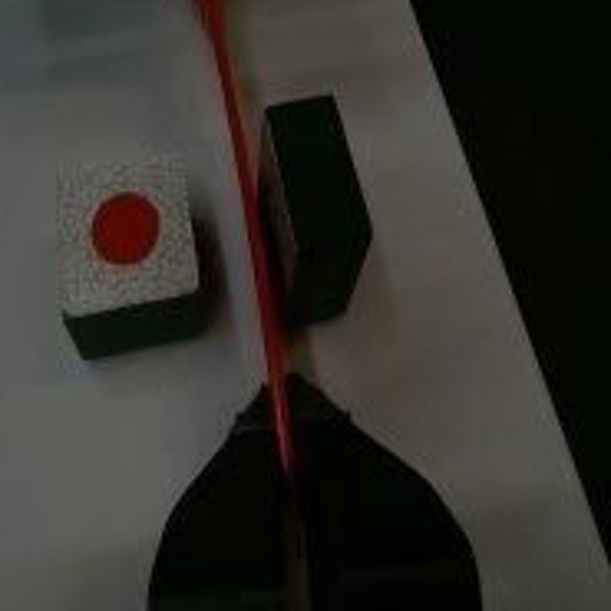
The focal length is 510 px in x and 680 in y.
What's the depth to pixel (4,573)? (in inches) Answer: ~5.1 in
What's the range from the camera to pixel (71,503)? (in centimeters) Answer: ~13.6 cm
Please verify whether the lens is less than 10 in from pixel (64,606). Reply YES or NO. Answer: YES
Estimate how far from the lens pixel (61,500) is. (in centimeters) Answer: ~13.6 cm
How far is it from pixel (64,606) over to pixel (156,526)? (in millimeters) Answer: ~28 mm
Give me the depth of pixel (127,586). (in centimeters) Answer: ~13.1 cm
